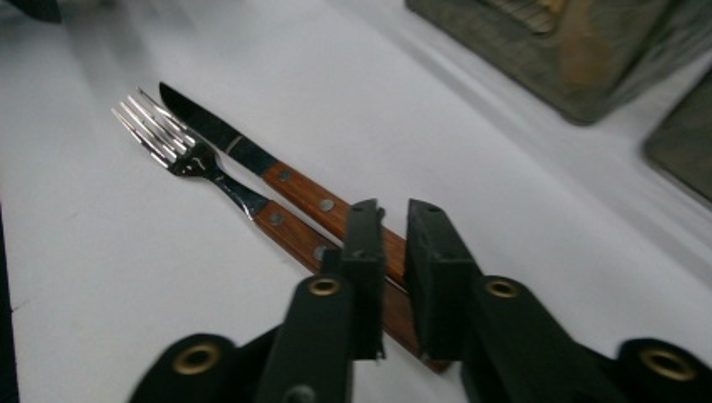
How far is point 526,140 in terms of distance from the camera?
0.178m

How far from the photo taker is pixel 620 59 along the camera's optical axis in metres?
0.150

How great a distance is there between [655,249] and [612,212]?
0.067ft

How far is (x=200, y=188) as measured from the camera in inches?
7.10

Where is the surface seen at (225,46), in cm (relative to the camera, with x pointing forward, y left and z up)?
(24.4, 8.7, 10.4)

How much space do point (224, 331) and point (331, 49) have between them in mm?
175

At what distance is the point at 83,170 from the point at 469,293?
213 millimetres

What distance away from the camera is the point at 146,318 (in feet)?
0.484

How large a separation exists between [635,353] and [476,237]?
3.90 inches

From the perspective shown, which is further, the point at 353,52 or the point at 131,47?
the point at 131,47

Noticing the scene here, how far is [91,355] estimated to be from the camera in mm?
142

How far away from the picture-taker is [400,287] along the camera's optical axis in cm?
12.4

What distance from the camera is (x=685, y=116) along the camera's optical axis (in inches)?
5.55

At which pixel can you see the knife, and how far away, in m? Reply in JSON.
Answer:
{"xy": [254, 155], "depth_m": 0.181}

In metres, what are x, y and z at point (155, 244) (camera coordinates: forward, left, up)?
(0.166, 0.092, -0.020)

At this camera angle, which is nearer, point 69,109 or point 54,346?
point 54,346

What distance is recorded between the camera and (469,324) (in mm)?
72

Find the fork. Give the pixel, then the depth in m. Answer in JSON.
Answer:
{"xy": [190, 155], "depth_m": 0.187}

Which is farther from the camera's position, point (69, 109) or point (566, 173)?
point (69, 109)
